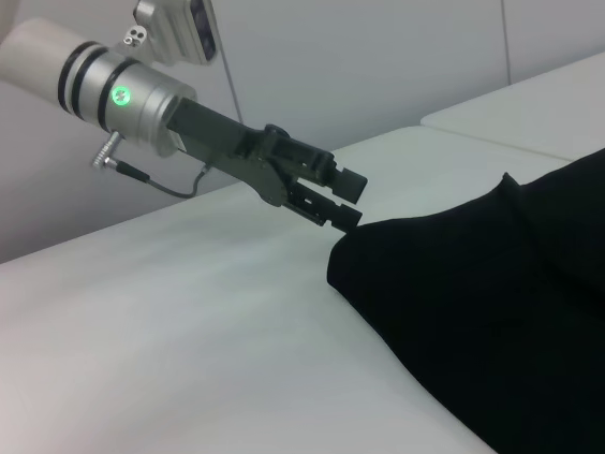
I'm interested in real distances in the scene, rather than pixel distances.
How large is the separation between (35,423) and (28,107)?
43.9 cm

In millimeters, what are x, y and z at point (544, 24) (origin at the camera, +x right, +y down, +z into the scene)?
(348, -292, 930)

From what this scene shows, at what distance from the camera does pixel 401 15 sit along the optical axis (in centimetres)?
85.5

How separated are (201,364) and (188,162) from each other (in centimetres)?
43.3

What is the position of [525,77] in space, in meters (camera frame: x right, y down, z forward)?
(0.327, -0.219, 0.951)

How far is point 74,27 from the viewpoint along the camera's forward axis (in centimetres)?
73.7

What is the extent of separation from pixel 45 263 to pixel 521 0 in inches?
27.86

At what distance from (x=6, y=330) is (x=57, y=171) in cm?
26.8

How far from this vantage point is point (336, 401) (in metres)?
0.37

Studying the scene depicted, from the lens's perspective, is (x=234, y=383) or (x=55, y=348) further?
(x=55, y=348)

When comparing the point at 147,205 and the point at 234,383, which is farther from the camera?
the point at 147,205

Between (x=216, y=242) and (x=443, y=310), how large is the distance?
0.928 feet

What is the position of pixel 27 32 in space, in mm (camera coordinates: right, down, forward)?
(-207, -146, 499)

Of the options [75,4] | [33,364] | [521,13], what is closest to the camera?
[33,364]

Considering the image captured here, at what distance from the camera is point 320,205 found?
0.53 metres

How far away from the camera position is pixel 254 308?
0.49 m

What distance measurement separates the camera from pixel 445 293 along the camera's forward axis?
43.6 cm

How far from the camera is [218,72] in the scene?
0.80 metres

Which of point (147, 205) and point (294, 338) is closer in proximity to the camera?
point (294, 338)

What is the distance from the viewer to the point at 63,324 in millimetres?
544

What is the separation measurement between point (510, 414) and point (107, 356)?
29.1 cm

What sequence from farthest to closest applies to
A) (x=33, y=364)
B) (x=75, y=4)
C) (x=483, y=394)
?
(x=75, y=4) > (x=33, y=364) > (x=483, y=394)

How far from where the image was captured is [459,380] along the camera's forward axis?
0.35 m
